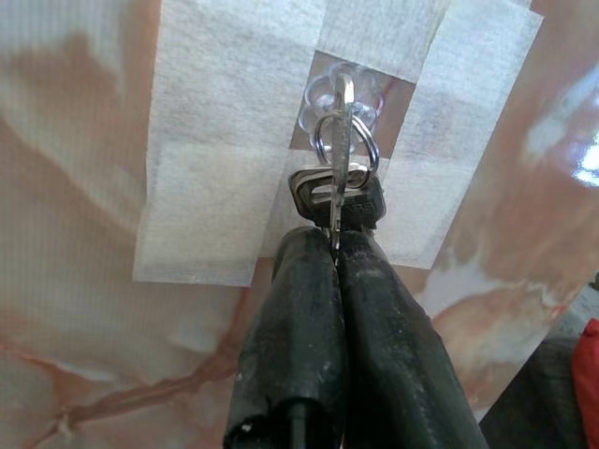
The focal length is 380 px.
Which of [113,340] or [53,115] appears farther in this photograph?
[113,340]

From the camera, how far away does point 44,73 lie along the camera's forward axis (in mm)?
76

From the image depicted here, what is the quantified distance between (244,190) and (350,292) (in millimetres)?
46

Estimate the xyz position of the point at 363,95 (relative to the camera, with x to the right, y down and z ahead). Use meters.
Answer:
(0.018, -0.032, 0.100)

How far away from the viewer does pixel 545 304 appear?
19.3 cm

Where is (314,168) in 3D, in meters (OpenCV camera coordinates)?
(0.005, -0.014, 0.105)

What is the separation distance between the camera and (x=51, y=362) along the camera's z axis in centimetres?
11.1

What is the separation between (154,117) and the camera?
0.086 m

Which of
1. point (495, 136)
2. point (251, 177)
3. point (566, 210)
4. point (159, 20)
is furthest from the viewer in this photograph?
point (566, 210)

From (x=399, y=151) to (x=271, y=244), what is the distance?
4.7 cm

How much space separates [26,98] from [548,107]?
0.147 m

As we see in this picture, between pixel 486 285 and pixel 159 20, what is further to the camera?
pixel 486 285

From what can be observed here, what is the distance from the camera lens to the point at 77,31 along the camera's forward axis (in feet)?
0.243

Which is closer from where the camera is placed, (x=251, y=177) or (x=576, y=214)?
(x=251, y=177)

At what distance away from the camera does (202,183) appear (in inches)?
3.85

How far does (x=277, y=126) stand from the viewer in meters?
0.096

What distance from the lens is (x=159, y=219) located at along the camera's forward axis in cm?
9.9

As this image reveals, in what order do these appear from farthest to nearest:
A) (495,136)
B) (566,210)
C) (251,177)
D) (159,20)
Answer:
(566,210)
(495,136)
(251,177)
(159,20)

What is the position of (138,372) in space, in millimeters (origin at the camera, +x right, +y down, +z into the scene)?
(-52, 51, 124)

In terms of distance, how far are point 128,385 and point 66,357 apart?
0.92 inches

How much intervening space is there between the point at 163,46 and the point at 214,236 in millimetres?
50

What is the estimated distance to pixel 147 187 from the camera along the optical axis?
94 mm

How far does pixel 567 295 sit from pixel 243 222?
7.27 inches
